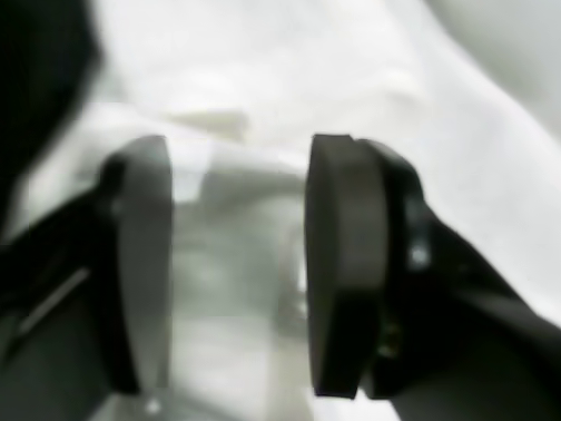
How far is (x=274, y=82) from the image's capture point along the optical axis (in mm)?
171

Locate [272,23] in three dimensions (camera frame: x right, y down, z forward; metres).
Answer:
(-0.003, -0.053, 0.174)

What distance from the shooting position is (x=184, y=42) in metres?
0.173

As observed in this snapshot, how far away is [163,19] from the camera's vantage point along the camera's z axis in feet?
0.570

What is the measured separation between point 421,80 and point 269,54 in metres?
0.043

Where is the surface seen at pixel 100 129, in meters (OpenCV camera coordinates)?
(-0.051, -0.023, 0.170)

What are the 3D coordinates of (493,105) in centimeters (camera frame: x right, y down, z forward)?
(6.1, -3.0, 17.7)

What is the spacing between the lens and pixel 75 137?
0.171 m

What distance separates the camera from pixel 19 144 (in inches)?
6.69

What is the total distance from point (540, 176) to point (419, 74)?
4.6 centimetres

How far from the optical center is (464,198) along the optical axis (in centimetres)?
17.4

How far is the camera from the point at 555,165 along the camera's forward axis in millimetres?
181

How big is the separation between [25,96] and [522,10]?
14.7 cm

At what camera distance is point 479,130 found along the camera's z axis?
17.6cm

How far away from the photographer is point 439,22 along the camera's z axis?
0.596 feet
